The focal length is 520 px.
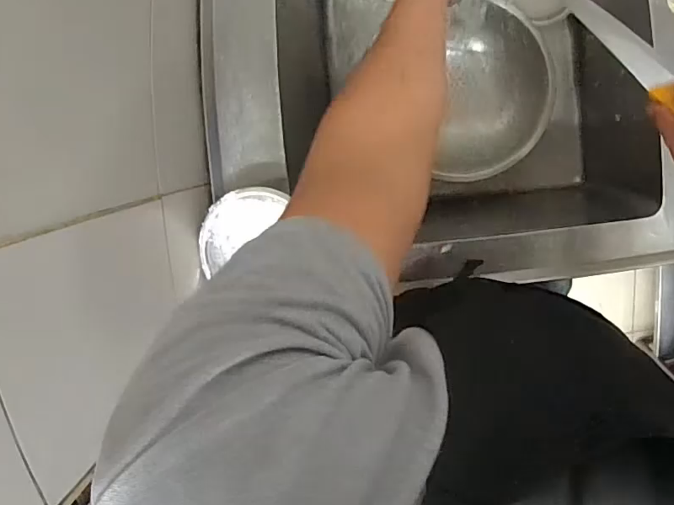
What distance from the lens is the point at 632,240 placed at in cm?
61.9

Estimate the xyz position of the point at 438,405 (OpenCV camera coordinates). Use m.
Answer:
(0.044, 0.071, 0.229)

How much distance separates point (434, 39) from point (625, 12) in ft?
1.239

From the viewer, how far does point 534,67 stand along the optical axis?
0.789m

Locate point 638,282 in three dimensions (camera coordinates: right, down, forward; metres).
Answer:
(0.919, 0.115, 1.411)

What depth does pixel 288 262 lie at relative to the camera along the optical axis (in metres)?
0.273

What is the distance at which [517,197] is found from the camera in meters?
0.947

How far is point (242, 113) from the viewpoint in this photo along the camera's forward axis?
657mm

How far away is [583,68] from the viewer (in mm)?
887

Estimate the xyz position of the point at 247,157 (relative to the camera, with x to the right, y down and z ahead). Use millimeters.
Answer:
(-121, -121, 672)

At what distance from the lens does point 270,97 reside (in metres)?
0.646

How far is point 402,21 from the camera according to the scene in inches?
18.76

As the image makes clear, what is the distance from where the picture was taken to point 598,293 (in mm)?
1406
